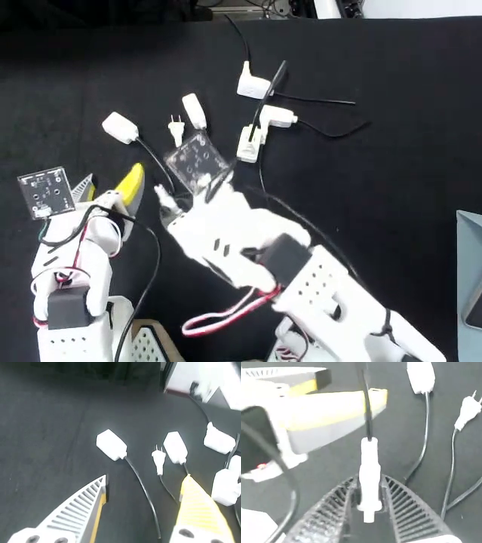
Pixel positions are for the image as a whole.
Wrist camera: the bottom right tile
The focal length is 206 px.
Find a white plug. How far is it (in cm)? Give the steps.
Pixel: (369, 461)
Endpoints: (359, 480), (380, 480)
Span in the image = 380 − 359 = 21 px
Real span ≈ 1.3 cm
Depth = focal length × real span ÷ span in the image = 206 × 1.3 ÷ 21 = 12.8 cm
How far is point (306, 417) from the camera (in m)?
0.115
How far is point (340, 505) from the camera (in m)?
0.103
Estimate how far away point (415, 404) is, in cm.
29.9
